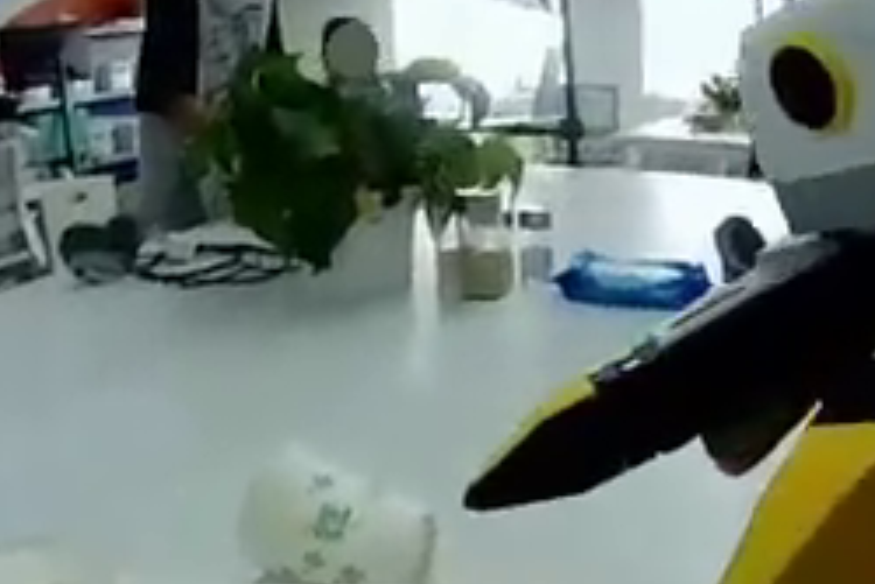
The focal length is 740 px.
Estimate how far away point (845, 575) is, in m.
0.10
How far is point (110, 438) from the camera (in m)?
0.58
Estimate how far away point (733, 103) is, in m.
3.62
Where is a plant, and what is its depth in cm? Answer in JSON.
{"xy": [309, 159], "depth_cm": 74.4}
